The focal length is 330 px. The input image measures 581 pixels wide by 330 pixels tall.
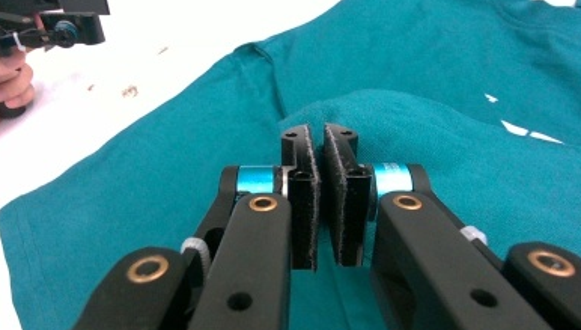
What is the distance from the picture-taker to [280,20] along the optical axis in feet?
1.088

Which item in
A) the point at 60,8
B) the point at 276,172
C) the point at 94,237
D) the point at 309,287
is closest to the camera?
the point at 276,172

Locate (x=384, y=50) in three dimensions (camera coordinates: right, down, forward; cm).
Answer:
(7.4, -9.0, 25.8)

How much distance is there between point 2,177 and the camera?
0.271m

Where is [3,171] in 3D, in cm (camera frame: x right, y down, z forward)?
(-24.4, 0.5, 27.6)

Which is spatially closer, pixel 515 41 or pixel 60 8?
pixel 515 41

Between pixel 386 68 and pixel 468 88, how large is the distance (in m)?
0.059

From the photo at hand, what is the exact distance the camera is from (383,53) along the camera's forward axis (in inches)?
10.11

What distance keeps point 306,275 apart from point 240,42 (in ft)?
0.788

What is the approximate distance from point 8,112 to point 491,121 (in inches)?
16.21

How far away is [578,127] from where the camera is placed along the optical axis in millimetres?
187

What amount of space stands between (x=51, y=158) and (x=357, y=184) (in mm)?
286

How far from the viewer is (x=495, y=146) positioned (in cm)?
18.9

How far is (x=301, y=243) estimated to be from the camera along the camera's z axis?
9.2cm

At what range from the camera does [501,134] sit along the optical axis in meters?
0.193

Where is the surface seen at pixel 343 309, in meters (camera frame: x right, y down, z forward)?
(0.025, 0.068, 0.152)

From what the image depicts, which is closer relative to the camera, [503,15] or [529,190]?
[529,190]

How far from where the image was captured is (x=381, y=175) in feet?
0.296

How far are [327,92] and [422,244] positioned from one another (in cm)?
19.4

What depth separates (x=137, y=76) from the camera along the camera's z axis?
12.68 inches

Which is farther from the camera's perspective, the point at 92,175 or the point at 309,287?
the point at 92,175

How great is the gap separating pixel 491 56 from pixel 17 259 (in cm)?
35.2

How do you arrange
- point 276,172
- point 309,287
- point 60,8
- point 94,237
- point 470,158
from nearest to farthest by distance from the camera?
point 276,172
point 309,287
point 470,158
point 94,237
point 60,8
